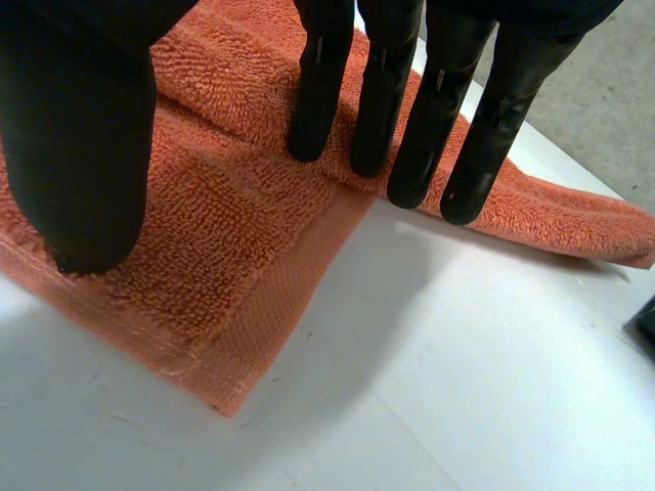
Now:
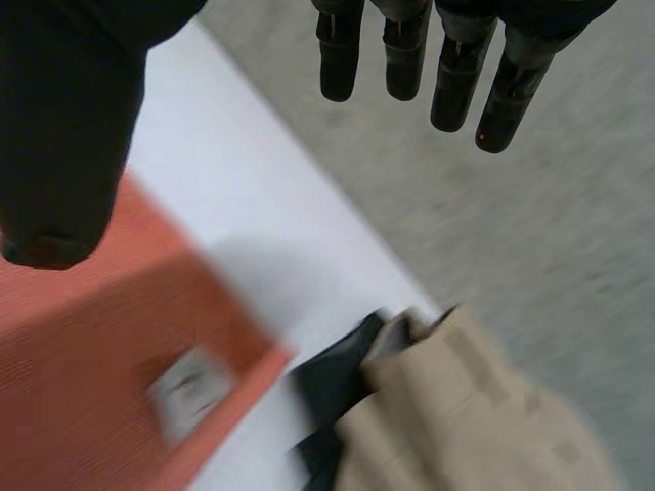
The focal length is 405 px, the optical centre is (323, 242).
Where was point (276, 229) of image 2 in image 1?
[536, 173]
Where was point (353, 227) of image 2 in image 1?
[599, 180]
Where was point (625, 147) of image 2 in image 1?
out of view
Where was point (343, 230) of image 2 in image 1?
[592, 182]
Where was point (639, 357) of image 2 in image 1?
out of view
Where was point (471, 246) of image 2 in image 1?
out of view
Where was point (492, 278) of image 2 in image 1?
out of view
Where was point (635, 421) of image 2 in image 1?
out of view
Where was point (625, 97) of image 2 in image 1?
out of view
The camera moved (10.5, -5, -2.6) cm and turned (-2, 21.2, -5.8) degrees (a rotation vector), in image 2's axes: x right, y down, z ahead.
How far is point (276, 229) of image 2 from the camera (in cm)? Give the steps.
Same point in image 1: (536, 173)
Lens distortion: small
With the camera's turn undone = (536, 173) rotated by (2, -21.2, 5.8) degrees = (376, 179)
Disparity in x = 376 − 276 = 100 px
Pixels from centre = 376 − 323 = 53 px
Depth = (focal length × move right − pixels from centre × move ahead) / disparity = (405 × 10.5 − 53 × (-2.6)) / 100 = (4252.5 − (-137.8)) / 100 = 4390.3 / 100 = 43.9 cm
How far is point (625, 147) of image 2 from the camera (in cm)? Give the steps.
Same point in image 1: out of view, so can't triangulate
Estimated depth ≈ 49.9 cm
